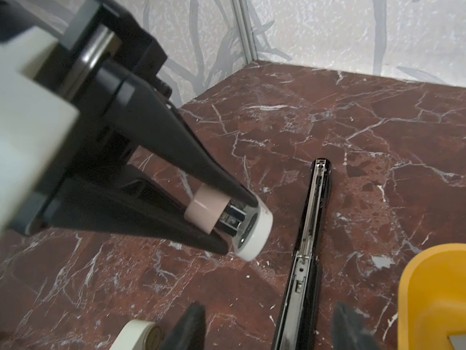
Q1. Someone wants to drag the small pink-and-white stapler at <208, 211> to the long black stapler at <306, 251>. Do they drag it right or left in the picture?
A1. right

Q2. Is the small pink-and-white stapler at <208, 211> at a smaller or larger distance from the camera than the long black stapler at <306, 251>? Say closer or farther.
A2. closer

